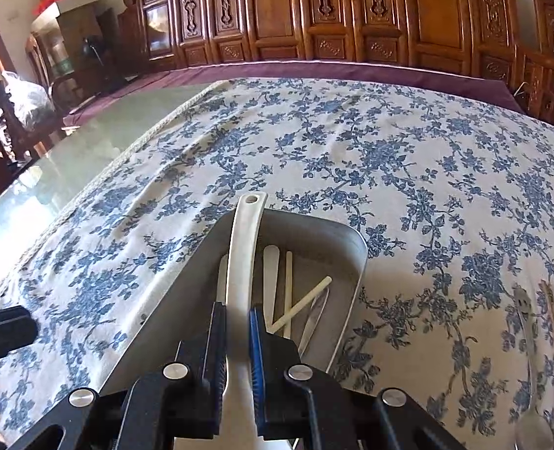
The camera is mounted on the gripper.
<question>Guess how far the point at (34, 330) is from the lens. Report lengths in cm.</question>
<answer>Around 12.1cm.</answer>
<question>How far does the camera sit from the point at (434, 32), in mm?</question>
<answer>878mm, roughly.</answer>
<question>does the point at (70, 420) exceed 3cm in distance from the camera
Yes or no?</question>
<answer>Yes.</answer>
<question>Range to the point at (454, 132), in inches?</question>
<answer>15.8in from the camera.</answer>
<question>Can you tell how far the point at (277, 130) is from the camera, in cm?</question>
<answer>Depth: 45.3cm.</answer>
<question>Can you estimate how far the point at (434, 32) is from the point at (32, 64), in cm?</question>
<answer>I get 226.6cm.</answer>
